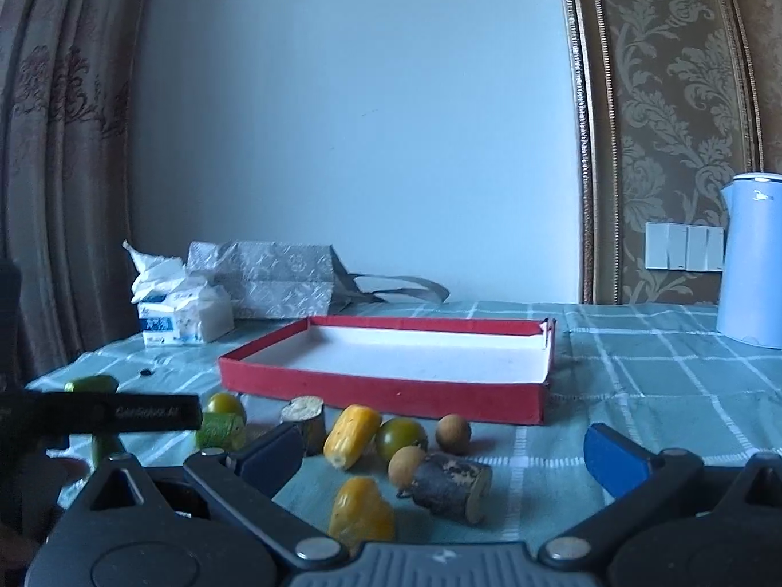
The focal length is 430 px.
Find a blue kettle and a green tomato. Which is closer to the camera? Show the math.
Blue kettle: pixel (767, 297), depth ≈ 44.6 cm
Green tomato: pixel (395, 434), depth ≈ 26.5 cm
Comparison: 26.5 < 44.6
Answer: green tomato
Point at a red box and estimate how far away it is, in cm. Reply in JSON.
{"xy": [424, 367], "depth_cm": 45.0}
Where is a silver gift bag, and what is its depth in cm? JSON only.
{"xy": [268, 279], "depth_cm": 66.0}
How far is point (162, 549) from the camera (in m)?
0.048
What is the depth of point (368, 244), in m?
0.932
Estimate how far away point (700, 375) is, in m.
0.388
